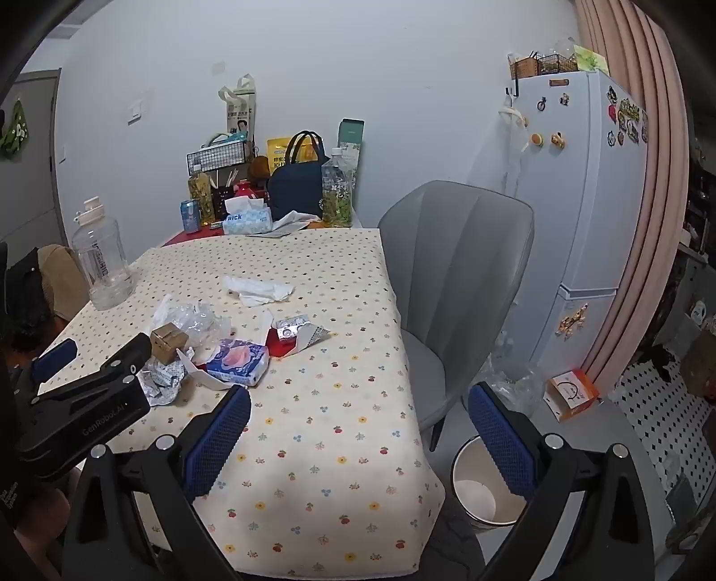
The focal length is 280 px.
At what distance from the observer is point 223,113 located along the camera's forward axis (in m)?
0.841

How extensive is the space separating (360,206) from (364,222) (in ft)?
0.253

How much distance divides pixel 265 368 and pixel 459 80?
1316mm

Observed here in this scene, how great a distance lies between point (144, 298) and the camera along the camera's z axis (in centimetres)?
42.7

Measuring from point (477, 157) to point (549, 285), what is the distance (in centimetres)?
64.9

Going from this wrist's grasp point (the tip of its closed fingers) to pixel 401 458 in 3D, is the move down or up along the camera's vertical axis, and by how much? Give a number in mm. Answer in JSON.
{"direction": "down", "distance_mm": 94}

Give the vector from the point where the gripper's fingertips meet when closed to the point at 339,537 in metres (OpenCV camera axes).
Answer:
(-0.014, 0.133, 0.018)

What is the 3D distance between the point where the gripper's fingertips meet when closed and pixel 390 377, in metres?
0.172

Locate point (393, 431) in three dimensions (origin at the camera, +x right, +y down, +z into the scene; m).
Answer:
(0.033, 0.115, 0.234)

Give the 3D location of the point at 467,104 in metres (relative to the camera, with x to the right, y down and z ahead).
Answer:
(0.488, -0.894, 0.901)

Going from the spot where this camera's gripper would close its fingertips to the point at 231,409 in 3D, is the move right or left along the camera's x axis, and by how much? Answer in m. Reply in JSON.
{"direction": "left", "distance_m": 0.048}

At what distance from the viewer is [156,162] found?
2.929 feet

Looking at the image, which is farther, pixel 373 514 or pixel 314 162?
pixel 314 162

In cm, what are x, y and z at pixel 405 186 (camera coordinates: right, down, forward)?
(20.9, -52.4, 110.7)

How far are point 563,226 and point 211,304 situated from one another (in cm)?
110.7

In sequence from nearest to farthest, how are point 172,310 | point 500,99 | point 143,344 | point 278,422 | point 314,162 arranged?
point 143,344
point 278,422
point 172,310
point 314,162
point 500,99

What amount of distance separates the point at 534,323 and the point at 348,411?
42.29 inches

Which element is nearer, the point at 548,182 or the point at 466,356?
the point at 466,356

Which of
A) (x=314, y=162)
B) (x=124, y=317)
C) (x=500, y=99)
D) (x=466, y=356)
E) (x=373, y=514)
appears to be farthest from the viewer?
(x=500, y=99)

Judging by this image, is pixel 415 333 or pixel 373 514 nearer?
pixel 373 514

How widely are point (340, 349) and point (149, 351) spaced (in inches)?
8.67

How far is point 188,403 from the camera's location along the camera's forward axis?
244 millimetres

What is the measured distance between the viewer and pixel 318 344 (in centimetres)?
33.6

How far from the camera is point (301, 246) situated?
0.620 meters

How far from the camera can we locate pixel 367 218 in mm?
1173

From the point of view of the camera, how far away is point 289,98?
85.8 centimetres

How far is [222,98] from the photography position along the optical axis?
0.686 meters
